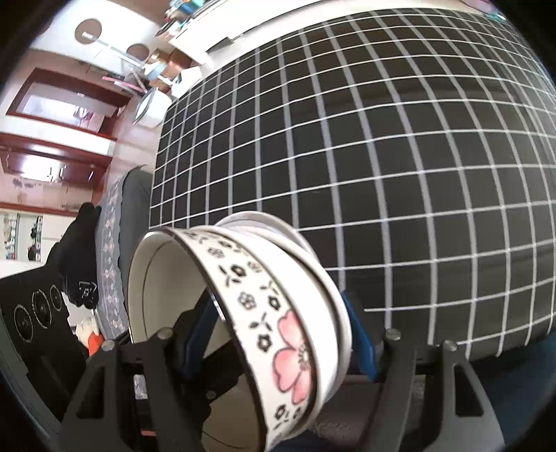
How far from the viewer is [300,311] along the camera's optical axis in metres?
0.071

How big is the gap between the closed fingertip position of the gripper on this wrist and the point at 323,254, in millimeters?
115

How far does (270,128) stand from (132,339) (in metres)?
0.295

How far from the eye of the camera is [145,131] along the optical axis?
1.456 m

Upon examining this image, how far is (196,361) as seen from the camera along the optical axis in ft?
0.231

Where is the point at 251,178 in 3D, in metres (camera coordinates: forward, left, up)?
(0.288, 0.039, 0.079)

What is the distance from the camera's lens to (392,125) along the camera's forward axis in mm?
198

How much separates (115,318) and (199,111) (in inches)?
27.70

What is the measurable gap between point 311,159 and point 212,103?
0.265 meters

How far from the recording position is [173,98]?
1.253m

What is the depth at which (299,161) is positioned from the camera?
254 millimetres

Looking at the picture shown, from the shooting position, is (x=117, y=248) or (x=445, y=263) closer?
(x=445, y=263)

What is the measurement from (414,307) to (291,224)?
169mm

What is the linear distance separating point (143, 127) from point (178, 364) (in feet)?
7.100

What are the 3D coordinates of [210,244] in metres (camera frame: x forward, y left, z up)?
(0.073, 0.024, -0.003)

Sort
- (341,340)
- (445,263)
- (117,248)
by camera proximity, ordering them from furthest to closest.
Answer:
1. (117,248)
2. (445,263)
3. (341,340)

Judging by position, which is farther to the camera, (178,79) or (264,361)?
(178,79)

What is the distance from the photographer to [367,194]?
212mm

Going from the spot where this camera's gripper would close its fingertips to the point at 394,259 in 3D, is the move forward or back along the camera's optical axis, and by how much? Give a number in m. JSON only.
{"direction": "forward", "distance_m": 0.065}

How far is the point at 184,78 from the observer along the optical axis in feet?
3.657

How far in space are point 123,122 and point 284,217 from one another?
3126 mm

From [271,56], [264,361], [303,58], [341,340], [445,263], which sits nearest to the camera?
[264,361]

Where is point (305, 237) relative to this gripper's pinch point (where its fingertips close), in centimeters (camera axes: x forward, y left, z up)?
(11.4, -2.9, 3.4)

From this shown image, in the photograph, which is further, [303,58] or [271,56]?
[271,56]

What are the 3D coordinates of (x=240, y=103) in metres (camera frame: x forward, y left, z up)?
(0.314, 0.067, 0.228)

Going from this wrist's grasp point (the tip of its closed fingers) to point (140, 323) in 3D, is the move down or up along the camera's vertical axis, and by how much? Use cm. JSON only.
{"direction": "down", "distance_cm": 2.0}

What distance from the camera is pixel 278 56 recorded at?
0.286 m
